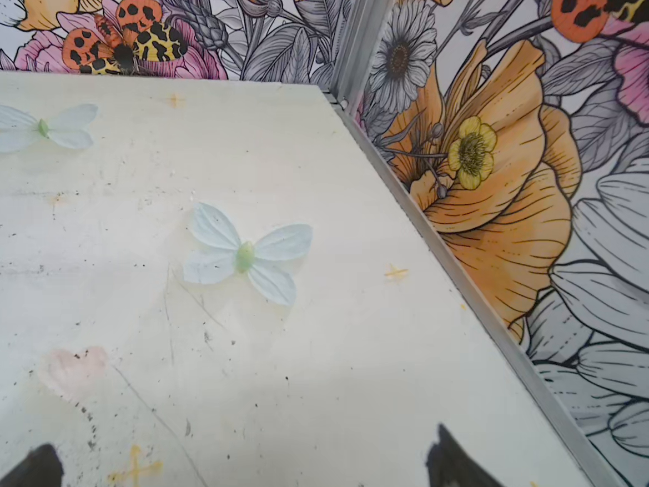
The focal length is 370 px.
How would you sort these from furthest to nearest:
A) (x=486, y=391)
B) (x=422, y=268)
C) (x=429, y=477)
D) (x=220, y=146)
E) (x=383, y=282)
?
(x=220, y=146)
(x=422, y=268)
(x=383, y=282)
(x=486, y=391)
(x=429, y=477)

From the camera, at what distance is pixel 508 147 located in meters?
0.374

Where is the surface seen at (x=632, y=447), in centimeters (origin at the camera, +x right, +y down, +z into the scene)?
(20.4, 13.0, 30.3)

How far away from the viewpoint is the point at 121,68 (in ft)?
1.455

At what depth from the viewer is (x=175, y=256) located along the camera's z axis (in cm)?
26.0

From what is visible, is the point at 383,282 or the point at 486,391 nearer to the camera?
the point at 486,391

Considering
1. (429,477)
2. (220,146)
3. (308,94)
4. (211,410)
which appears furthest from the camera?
(308,94)

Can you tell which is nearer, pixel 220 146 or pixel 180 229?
pixel 180 229

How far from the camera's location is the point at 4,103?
321 millimetres

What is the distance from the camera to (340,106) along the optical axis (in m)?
0.534

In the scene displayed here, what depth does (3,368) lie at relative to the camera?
0.173 metres

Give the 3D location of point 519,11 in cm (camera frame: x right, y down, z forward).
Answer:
(15.7, -18.2, 35.7)

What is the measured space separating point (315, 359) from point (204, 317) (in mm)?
77

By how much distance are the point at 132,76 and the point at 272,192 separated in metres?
0.253

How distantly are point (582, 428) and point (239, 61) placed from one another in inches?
20.15

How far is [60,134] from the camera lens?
0.313 metres

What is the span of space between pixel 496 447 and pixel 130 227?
0.278 meters

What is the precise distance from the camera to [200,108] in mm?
411

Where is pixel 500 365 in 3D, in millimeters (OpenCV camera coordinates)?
(116, 78, 286)

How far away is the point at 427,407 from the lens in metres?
0.245

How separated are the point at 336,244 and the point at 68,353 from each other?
212 millimetres

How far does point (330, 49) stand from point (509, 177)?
309 mm

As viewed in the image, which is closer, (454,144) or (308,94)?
(454,144)
